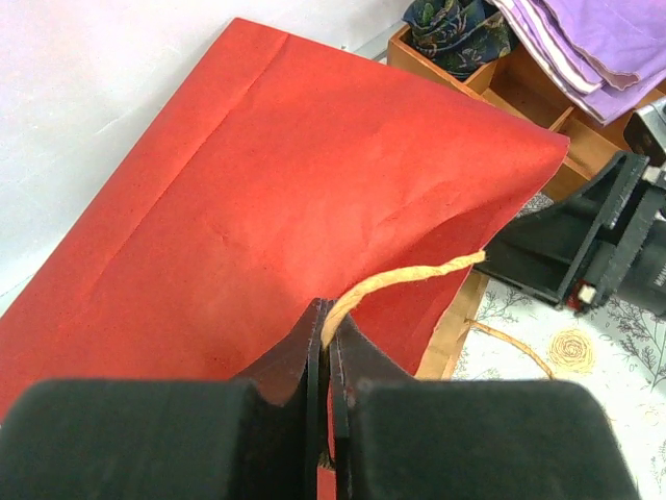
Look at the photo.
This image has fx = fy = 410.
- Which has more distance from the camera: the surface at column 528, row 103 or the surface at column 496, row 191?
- the surface at column 528, row 103
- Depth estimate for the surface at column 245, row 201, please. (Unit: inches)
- 9.7in
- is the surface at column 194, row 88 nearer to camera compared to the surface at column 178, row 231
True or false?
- false
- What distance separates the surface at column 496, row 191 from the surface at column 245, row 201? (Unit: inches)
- 5.7in
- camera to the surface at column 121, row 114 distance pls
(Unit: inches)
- 13.0in
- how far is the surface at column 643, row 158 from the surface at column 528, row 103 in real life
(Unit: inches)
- 7.6in
